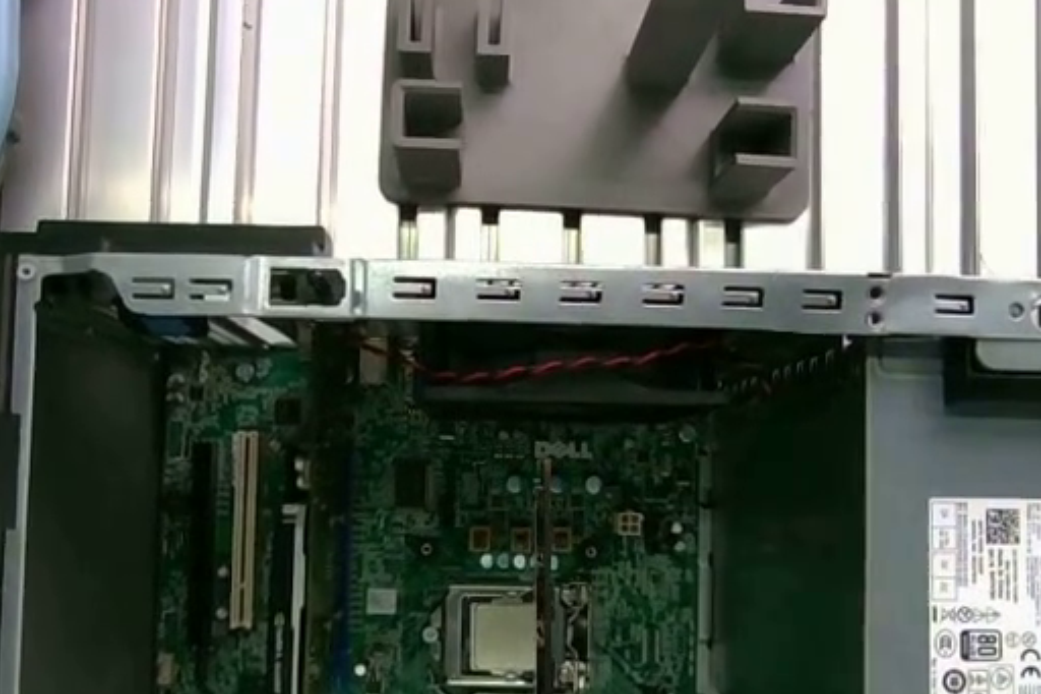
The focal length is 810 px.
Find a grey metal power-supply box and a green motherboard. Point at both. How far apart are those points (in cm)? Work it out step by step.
Grey metal power-supply box: at (928, 631), depth ≈ 23.1 cm
Green motherboard: at (352, 613), depth ≈ 36.6 cm
Offset across the image ≈ 19.1 cm
Depth offset = 36.6 - 23.1 = 13.5 cm
Total distance = sqrt(offset across the image^2 + depth offset^2) = sqrt(19.1^2 + 13.5^2) = 23.4 cm
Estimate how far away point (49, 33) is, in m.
0.382
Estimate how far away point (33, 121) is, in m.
0.380
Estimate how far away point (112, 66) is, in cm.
38.3
